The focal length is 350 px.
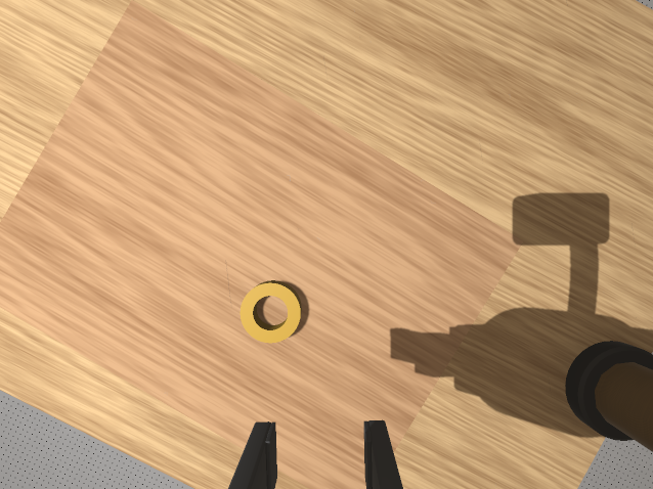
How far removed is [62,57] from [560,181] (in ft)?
1.612

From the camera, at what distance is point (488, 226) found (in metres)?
0.345

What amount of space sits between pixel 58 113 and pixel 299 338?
1.032 feet

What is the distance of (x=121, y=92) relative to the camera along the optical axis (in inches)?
13.26

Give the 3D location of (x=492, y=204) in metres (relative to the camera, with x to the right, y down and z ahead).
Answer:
(0.162, -0.039, 0.344)

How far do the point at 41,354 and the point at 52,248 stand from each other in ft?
0.340

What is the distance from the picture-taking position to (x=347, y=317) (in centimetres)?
34.5

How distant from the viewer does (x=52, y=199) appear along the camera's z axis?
1.110 ft

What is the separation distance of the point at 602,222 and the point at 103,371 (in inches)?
19.95

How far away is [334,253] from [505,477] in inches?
11.01

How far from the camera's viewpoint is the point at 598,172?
1.132 ft

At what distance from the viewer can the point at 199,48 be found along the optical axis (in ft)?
1.105

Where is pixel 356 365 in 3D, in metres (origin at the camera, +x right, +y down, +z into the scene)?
(0.030, 0.119, 0.346)

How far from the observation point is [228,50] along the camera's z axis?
0.338 m

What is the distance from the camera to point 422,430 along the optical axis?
1.144ft

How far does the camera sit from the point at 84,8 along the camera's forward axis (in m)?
0.335

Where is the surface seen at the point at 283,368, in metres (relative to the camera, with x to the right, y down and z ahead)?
(-0.042, 0.121, 0.345)

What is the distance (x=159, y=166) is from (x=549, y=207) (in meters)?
0.379
